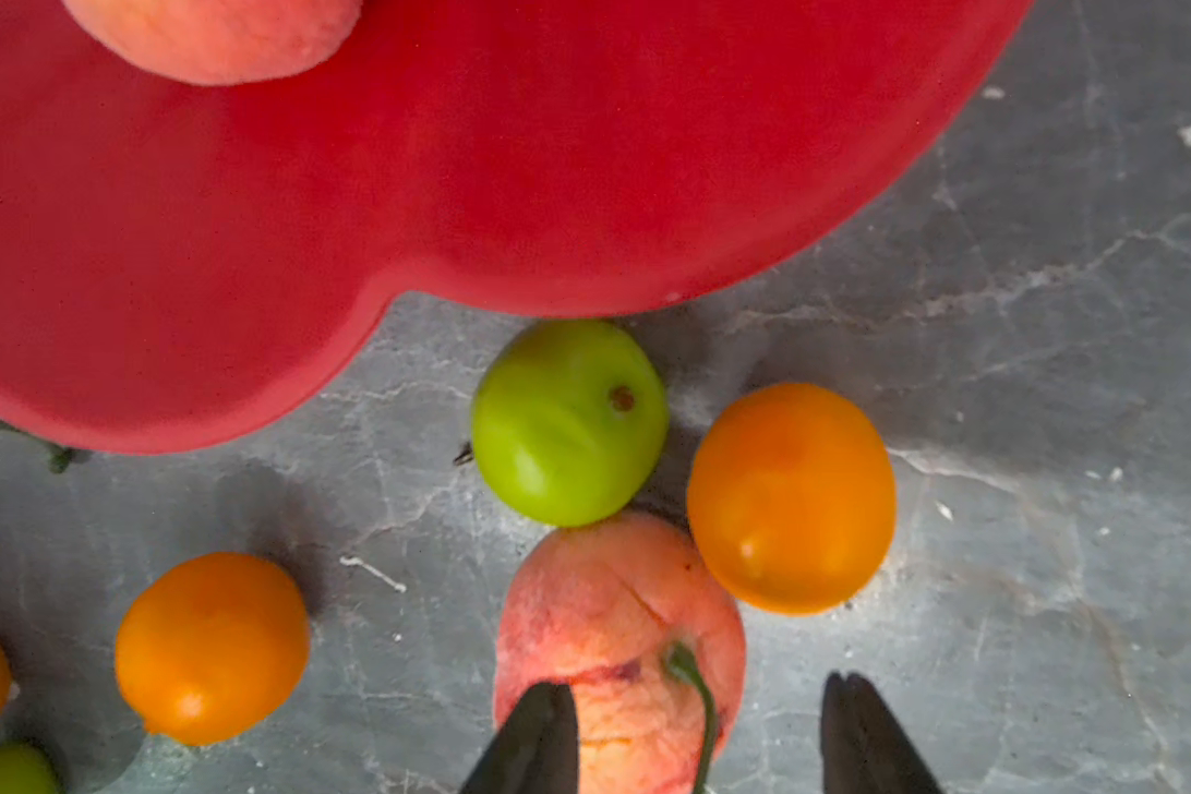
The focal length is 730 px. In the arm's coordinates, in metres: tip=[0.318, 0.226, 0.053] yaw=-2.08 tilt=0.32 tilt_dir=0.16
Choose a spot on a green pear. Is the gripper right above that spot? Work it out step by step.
Green pear: pixel (570, 424)
Going straight down, the gripper lands at: (713, 610)
Gap right in the picture ≈ -0.021 m
Gap up in the picture ≈ 0.029 m
Picture right, in the arm's axes = (cos(yaw), sin(yaw)) = (cos(-2.08), sin(-2.08)) = (-0.487, -0.873)
Picture up, in the arm's axes = (-sin(yaw), cos(yaw)) = (0.873, -0.487)
Move = gap right · picture right + gap up · picture up = -0.021 · (-0.487, -0.873) + 0.029 · (0.873, -0.487) = (0.036, 0.004) m
Target = tip + move = (0.318, 0.226) + (0.036, 0.004) = (0.354, 0.230) m
Length of the move = √(0.036² + 0.004²) = 0.036 m
Lined up (within 0.02 m)? 0.036 ≥ 0.02, so no
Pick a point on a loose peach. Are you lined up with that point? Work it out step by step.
Loose peach: pixel (615, 632)
Going straight down, the gripper lands at: (713, 610)
Gap right in the picture ≈ -0.013 m
Gap up in the picture ≈ -0.001 m
Picture right, in the arm's axes = (cos(yaw), sin(yaw)) = (cos(-2.08), sin(-2.08)) = (-0.487, -0.873)
Picture up, in the arm's axes = (-sin(yaw), cos(yaw)) = (0.873, -0.487)
Move = gap right · picture right + gap up · picture up = -0.013 · (-0.487, -0.873) + (-0.001) · (0.873, -0.487) = (0.005, 0.012) m
Target = tip + move = (0.318, 0.226) + (0.005, 0.012) = (0.323, 0.238) m
Length of the move = √(0.005² + 0.012²) = 0.013 m
Lined up (within 0.02 m)? 0.013 < 0.02, so yes
